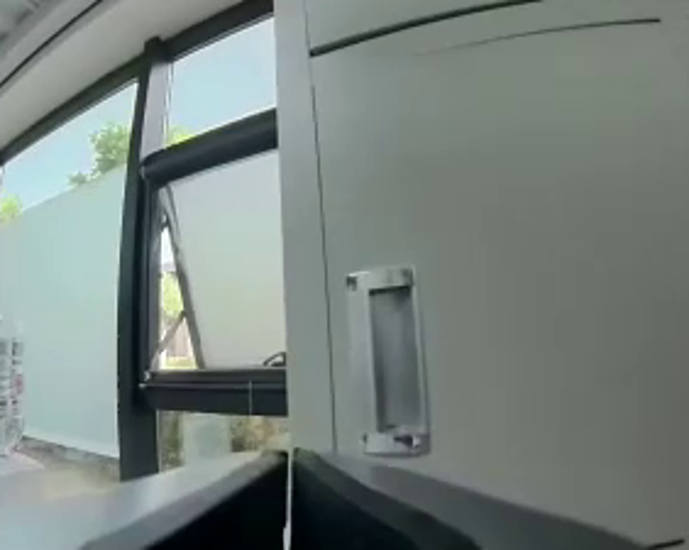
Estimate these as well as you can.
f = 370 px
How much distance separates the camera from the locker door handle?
210mm
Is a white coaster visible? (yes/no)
No
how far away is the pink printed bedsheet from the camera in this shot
Pink printed bedsheet not found
